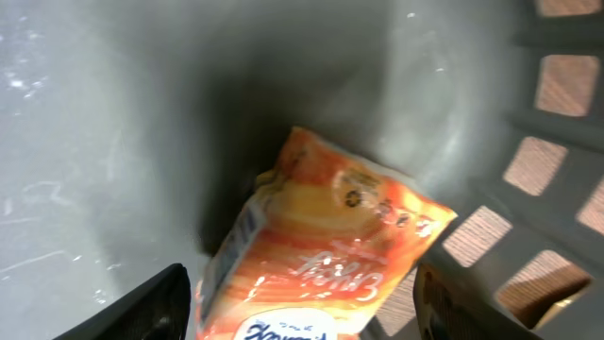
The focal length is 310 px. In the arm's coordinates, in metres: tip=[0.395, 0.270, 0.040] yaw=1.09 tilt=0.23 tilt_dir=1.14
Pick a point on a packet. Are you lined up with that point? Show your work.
Packet: pixel (336, 228)
Where the gripper would land: (299, 279)
Error right in the picture ≈ 0.008 m
Error up in the picture ≈ 0.023 m
Picture right, in the arm's axes = (cos(yaw), sin(yaw)) = (cos(1.09), sin(1.09)) = (0.462, 0.887)
Picture up, in the arm's axes = (-sin(yaw), cos(yaw)) = (-0.887, 0.462)
Move = error right × picture right + error up × picture up = 0.008 × (0.462, 0.887) + 0.023 × (-0.887, 0.462) = (-0.017, 0.018) m
Target = tip + move = (0.395, 0.270) + (-0.017, 0.018) = (0.378, 0.288) m
Length of the move = √((-0.017)² + 0.018²) = 0.025 m
Lined up (within 0.02 m)? 0.025 ≥ 0.02, so no
